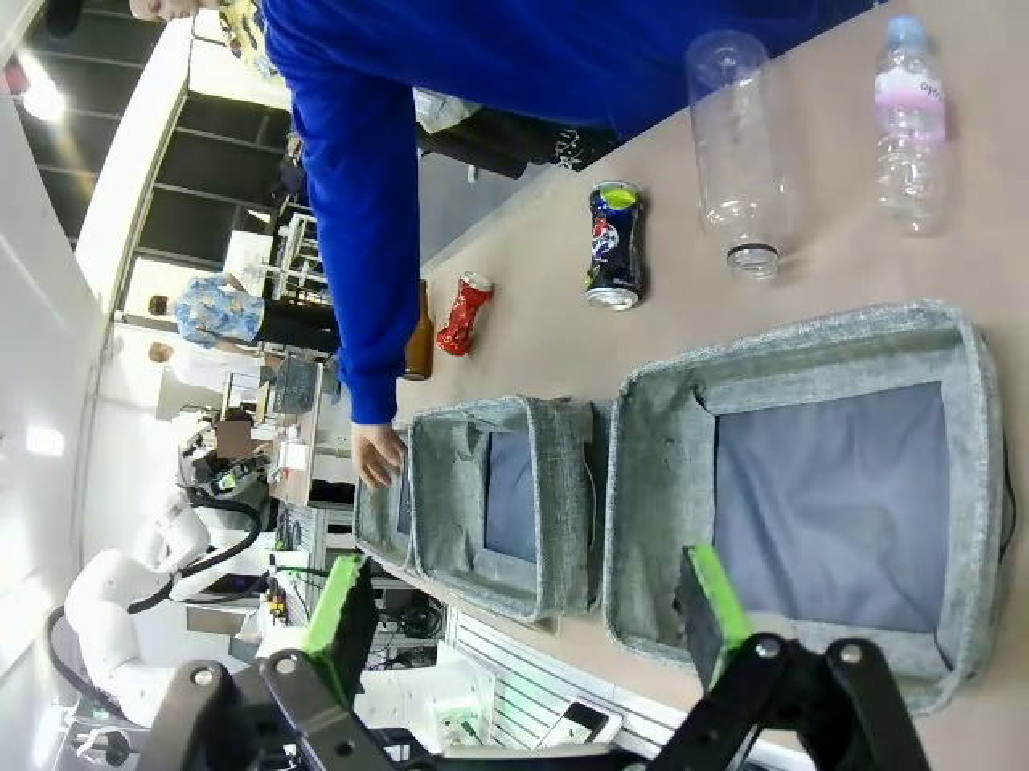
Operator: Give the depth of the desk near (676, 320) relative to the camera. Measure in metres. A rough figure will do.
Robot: Depth: 0.53 metres.
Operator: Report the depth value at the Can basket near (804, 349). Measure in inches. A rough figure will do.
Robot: Looks like 14 inches.
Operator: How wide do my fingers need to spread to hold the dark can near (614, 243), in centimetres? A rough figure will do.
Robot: I'd say 5 centimetres.
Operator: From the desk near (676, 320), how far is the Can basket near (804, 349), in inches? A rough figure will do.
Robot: About 7 inches, straight-line.
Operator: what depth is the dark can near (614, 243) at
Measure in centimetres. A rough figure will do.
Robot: That's 57 centimetres.
